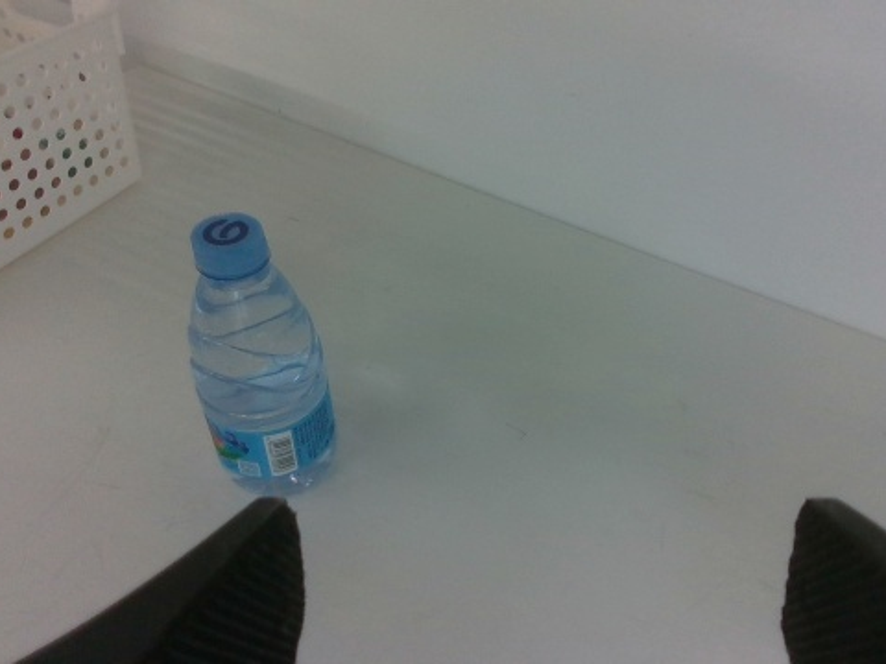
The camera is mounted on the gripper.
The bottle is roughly six centimetres across.
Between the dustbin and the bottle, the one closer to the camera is the bottle.
